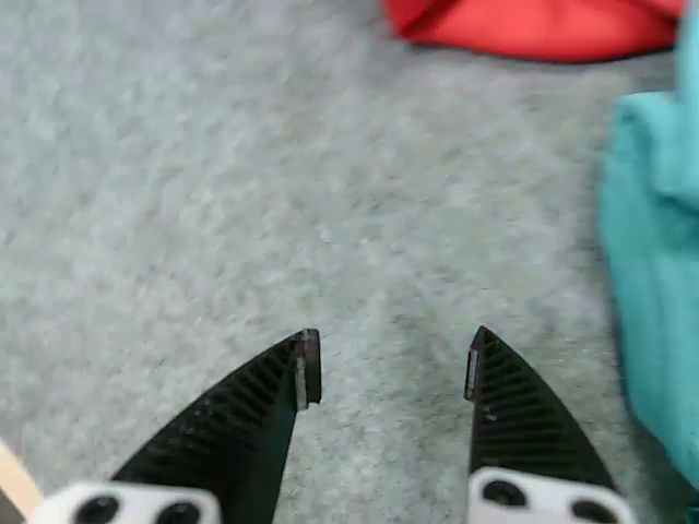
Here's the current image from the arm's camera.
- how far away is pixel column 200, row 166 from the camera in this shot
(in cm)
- Maybe 17.4 cm.
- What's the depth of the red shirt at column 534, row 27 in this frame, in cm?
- Around 15.6 cm.
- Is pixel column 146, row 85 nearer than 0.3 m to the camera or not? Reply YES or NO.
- YES
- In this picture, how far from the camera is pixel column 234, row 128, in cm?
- About 17.2 cm from the camera.
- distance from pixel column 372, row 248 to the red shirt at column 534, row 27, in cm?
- 8.6 cm or so.
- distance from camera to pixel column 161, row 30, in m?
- Roughly 0.172 m.
